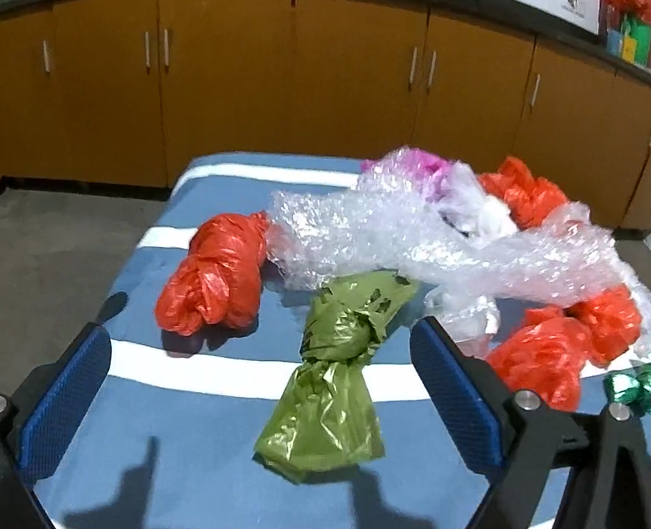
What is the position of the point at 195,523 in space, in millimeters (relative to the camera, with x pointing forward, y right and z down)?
(147, -57, 132)

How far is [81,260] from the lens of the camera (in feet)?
3.15

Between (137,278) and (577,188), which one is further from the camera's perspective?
(577,188)

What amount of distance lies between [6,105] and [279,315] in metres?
1.37

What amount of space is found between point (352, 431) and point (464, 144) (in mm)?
1139

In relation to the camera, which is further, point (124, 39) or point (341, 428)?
point (124, 39)

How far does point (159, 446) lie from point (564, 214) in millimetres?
384

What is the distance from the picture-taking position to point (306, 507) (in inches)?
6.48

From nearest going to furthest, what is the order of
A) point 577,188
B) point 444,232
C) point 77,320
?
point 444,232, point 77,320, point 577,188

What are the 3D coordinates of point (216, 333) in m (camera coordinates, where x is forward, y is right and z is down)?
(0.244, -0.072, 0.047)

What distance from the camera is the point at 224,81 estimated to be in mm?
947

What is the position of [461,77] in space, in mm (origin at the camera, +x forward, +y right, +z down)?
(966, 426, -533)

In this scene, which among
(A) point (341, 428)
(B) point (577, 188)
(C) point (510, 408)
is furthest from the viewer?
(B) point (577, 188)

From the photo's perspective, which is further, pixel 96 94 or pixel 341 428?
pixel 96 94

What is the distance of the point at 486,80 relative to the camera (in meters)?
0.97

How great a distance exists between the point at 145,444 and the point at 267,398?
7.7 centimetres

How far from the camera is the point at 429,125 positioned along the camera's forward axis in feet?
3.50

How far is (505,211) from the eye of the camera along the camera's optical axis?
13.03 inches

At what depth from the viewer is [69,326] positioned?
2.590 ft

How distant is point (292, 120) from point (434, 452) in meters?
1.01

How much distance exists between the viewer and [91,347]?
91 mm

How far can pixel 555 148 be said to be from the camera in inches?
44.10

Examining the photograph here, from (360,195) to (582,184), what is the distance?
1403 millimetres
